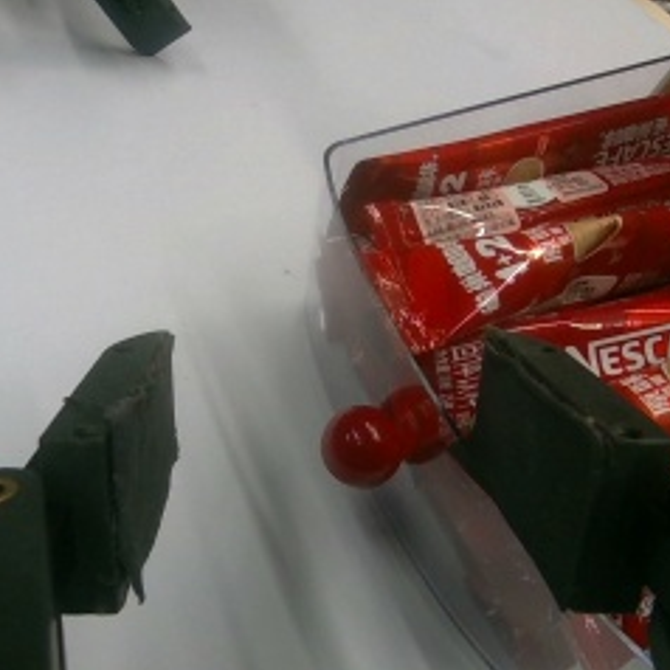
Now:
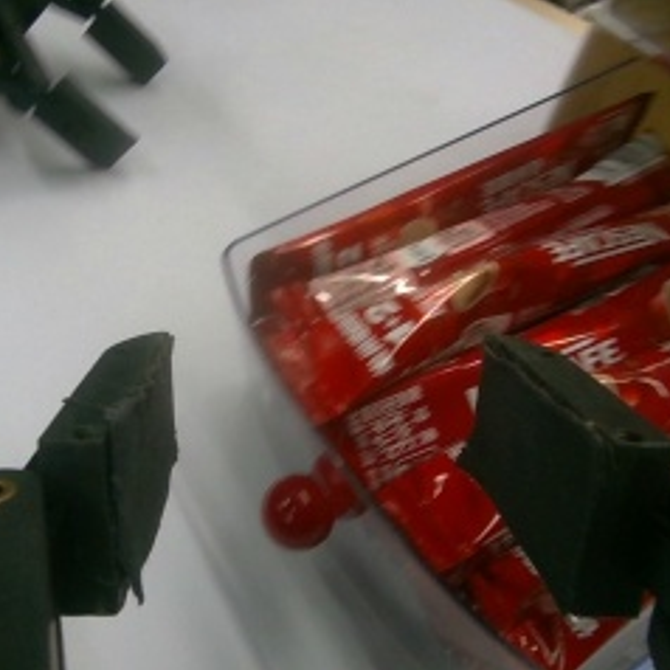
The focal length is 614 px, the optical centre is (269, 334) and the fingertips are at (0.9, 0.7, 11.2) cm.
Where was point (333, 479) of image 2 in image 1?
[411, 417]
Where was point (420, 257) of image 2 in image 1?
[529, 198]
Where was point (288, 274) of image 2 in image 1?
[386, 190]
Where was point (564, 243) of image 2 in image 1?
out of view
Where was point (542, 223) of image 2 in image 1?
[660, 186]
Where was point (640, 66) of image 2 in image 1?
out of view
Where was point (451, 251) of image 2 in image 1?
[563, 199]
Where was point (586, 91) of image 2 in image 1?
out of view
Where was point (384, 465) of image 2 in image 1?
[463, 412]
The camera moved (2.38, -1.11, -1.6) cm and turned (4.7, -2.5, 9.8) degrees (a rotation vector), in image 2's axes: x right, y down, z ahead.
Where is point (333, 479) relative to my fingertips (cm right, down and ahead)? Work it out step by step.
Match in image 1: (411, 417)
Lens distortion: small
Without the rotation = (411, 417) rotated by (-4.7, 2.5, -9.8) degrees = (458, 441)
Shift in x = 458 - 333 = 125 px
Pixels from centre = 458 - 269 = 189 px
Depth = (focal length · move right - pixels from centre · move ahead) / shift = (614 · 2.38 - 189 · (-1.6)) / 125 = (1461.32 - (-302.4)) / 125 = 1763.72 / 125 = 14.1 cm
Right of the camera = (x - centre x) · depth / focal length = (333 - 269) · 14.1 / 614 = 1.5 cm
Down from the camera = (y - centre y) · depth / focal length = (479 - 334) · 14.1 / 614 = 3.3 cm
Offset = (right, down, depth) - fingertips = (1.5, 3.3, 14.1) - (0.9, 0.7, 11.2) = (0.6, 2.6, 2.9) cm
Would the fingertips close on that exact spot? no
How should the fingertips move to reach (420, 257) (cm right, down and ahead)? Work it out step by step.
Match in image 1: (529, 198)
Lens distortion: small
Without the rotation = (529, 198) rotated by (-4.7, 2.5, -9.8) degrees = (533, 203)
Shift in x = 533 - 420 = 113 px
Pixels from centre = 533 - 269 = 264 px
Depth = (focal length · move right - pixels from centre · move ahead) / shift = (614 · 2.38 - 264 · (-1.6)) / 113 = (1461.32 - (-422.4)) / 113 = 1883.72 / 113 = 16.7 cm
Right of the camera = (x - centre x) · depth / focal length = (420 - 269) · 16.7 / 614 = 4.1 cm
Down from the camera = (y - centre y) · depth / focal length = (257 - 334) · 16.7 / 614 = -2.1 cm
Offset = (right, down, depth) - fingertips = (4.1, -2.1, 16.7) - (0.9, 0.7, 11.2) = (3.2, -2.8, 5.5) cm
Would the fingertips close on that exact spot? no
